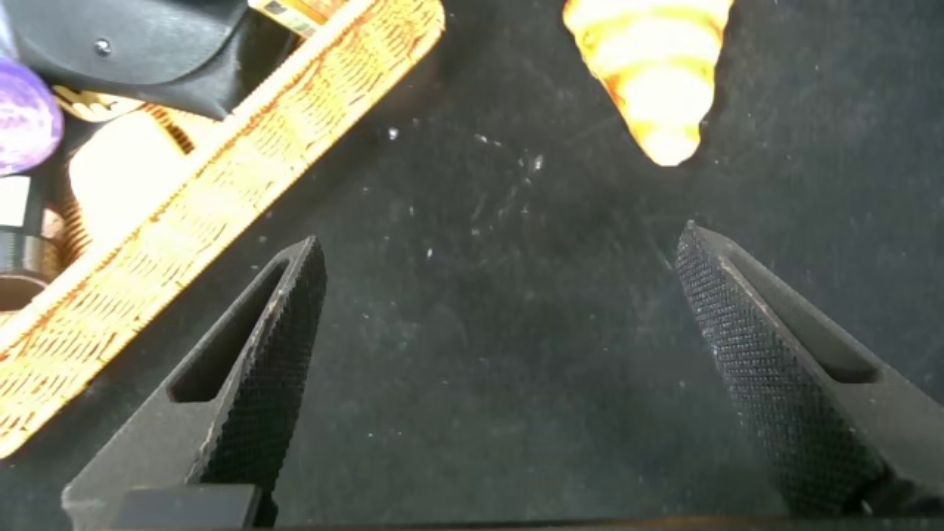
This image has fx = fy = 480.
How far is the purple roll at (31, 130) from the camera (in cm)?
27.1
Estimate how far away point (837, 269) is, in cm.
23.3
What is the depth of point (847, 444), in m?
0.068
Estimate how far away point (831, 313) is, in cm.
22.9
